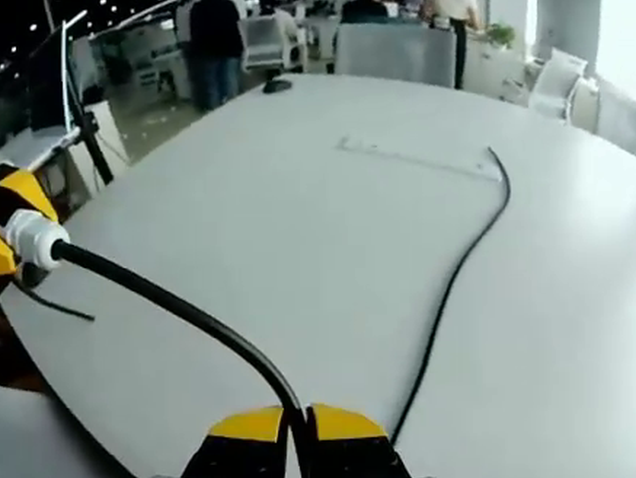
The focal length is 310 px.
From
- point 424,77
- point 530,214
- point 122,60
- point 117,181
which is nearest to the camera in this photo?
point 530,214

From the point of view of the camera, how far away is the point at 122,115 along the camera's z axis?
3.505 metres

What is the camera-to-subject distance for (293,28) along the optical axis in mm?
2643

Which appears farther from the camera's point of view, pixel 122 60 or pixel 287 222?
pixel 122 60

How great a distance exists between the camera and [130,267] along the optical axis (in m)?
0.362

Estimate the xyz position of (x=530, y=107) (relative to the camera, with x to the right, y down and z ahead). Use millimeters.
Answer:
(1686, -1043, 1826)

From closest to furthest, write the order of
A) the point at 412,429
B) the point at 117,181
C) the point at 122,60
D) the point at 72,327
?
the point at 412,429, the point at 72,327, the point at 117,181, the point at 122,60

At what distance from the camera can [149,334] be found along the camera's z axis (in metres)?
0.283

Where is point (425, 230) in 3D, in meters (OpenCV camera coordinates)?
(0.140, -0.011, 0.382)

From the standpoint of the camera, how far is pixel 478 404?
0.215 meters

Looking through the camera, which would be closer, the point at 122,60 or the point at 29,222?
the point at 29,222

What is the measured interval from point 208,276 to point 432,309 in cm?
25.3

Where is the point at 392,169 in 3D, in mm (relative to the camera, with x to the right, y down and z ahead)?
(125, -116, 498)

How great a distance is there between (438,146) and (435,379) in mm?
463

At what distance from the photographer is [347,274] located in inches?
13.22

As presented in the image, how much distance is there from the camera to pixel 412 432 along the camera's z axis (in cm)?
20.5

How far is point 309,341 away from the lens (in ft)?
0.906

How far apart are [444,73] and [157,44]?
177.96 inches

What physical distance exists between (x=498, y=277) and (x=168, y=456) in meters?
0.387

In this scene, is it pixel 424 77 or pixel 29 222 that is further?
pixel 424 77

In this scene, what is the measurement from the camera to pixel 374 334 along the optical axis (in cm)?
27.8

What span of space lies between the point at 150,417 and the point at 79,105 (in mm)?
706

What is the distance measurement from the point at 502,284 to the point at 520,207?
0.180 meters
